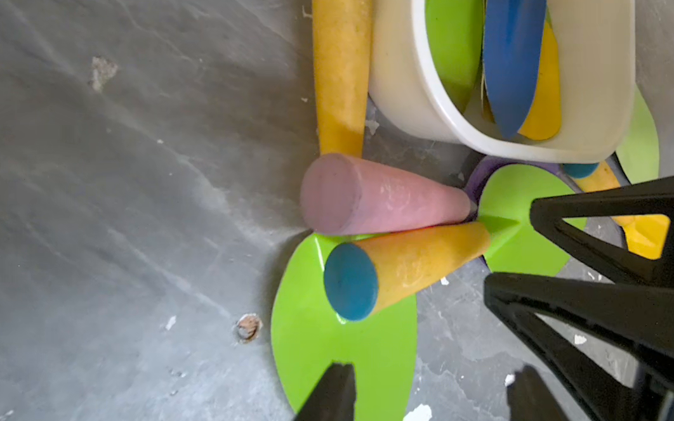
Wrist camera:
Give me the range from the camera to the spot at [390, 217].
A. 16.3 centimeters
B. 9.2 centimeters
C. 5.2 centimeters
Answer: A. 16.3 centimeters
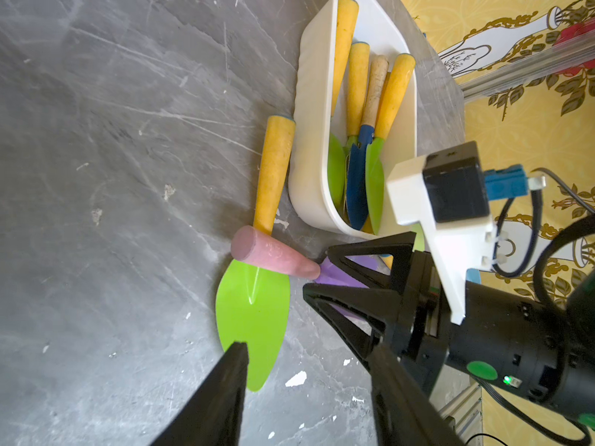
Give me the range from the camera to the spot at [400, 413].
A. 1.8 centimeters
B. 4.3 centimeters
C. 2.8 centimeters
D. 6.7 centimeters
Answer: D. 6.7 centimeters
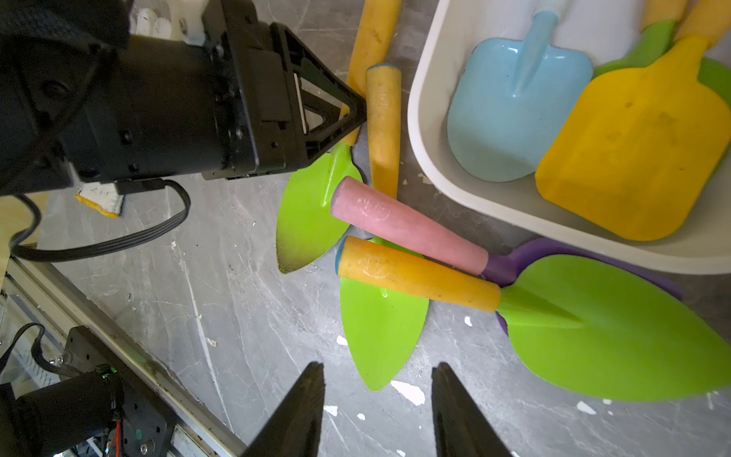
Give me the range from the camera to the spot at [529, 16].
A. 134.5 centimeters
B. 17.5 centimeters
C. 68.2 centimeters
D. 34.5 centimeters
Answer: B. 17.5 centimeters
